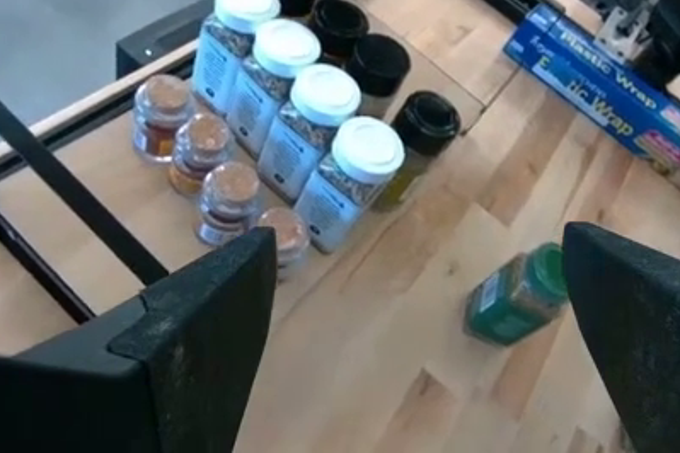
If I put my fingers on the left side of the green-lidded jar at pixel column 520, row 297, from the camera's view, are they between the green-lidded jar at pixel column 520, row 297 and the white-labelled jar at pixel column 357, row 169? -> yes
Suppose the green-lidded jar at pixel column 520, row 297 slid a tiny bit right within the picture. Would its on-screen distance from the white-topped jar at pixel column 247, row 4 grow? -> yes
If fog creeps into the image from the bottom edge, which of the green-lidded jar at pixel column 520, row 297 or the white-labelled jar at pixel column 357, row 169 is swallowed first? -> the green-lidded jar
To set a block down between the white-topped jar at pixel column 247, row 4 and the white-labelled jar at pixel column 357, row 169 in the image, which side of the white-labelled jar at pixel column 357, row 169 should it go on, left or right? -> left
